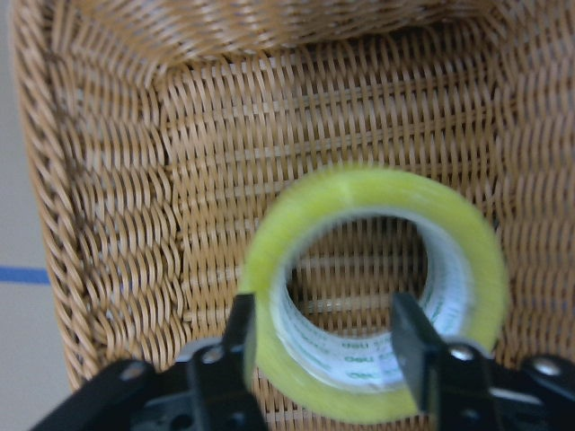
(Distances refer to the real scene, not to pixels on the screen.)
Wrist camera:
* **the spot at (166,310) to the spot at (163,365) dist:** 2.8 centimeters.
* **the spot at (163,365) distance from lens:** 22.1 centimeters.
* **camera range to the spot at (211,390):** 8.9 centimeters.
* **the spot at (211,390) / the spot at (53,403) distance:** 23.2 centimeters.
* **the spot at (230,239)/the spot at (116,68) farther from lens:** The spot at (230,239).
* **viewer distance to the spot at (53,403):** 26.2 centimeters.
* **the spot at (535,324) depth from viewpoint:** 20.1 centimeters.
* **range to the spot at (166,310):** 22.4 centimeters.
